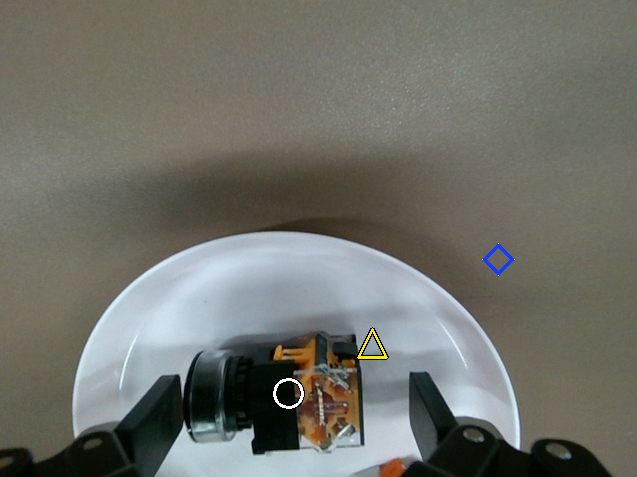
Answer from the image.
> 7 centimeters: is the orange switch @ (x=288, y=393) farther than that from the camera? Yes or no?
yes
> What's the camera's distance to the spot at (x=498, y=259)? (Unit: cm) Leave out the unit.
15.6
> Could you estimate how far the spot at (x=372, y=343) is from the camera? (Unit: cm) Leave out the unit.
16.4
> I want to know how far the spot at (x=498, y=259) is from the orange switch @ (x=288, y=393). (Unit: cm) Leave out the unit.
9.8
